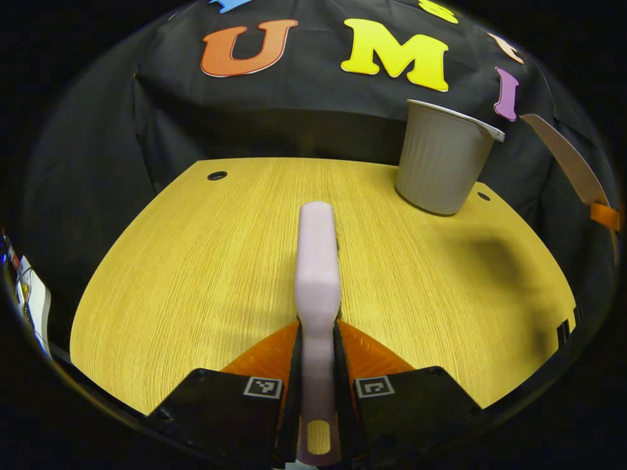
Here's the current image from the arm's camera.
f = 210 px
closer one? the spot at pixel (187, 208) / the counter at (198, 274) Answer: The counter at (198, 274) is nearer the lens.
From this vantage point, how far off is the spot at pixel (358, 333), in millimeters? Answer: Roughly 129 millimeters.
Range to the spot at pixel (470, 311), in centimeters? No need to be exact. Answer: Around 21 centimeters.
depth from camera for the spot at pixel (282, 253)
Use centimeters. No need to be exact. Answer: Depth: 29 centimeters.
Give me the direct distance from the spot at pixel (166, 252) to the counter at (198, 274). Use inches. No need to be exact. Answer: The distance is about 3 inches.
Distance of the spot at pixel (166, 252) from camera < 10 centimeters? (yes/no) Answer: No
